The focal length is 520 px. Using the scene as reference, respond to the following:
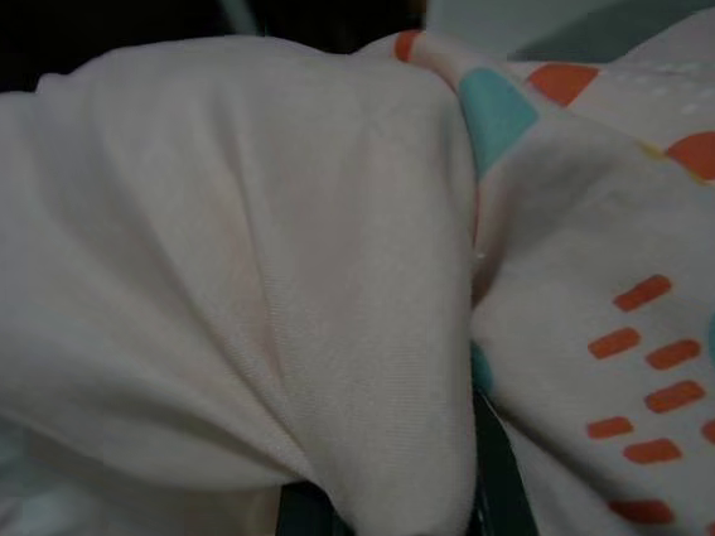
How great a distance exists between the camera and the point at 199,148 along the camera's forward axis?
0.288ft

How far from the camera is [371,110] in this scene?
8.8 centimetres

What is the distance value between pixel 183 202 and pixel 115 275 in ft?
0.056

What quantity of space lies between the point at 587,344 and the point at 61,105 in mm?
113

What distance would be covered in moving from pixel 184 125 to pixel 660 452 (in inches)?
3.68

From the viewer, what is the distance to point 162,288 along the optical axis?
82mm

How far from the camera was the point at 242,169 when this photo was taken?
8.3 centimetres

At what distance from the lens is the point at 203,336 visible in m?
0.078

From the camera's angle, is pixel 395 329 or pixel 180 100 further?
pixel 180 100

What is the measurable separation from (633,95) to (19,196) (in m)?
0.127

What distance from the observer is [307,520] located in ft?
0.215

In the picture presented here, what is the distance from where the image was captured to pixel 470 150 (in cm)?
9.3

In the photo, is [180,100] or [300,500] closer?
[300,500]

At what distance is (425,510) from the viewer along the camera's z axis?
61mm

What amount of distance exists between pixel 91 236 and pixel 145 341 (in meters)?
0.023

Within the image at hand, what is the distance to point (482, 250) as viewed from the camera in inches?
3.71

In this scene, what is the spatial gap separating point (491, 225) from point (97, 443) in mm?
78

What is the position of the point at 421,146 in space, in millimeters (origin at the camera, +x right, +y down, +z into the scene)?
(10, -20, 84)

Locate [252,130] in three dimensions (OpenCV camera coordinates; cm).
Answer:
(-1.8, -2.3, 8.6)

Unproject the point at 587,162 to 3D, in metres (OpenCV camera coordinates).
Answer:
(0.040, -0.019, 0.090)
